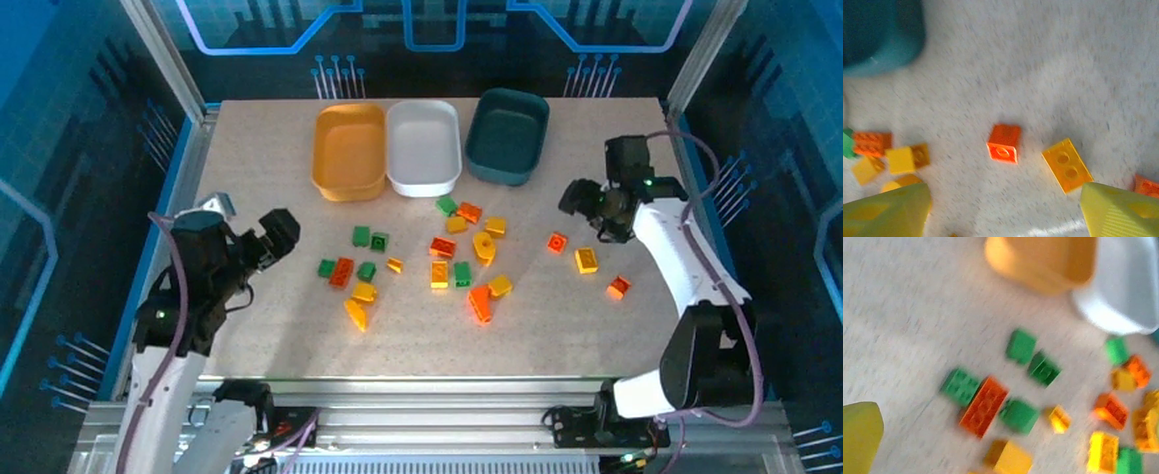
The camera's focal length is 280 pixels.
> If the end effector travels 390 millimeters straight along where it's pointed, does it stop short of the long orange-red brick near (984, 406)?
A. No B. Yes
A
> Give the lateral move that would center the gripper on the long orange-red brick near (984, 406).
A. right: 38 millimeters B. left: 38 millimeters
B
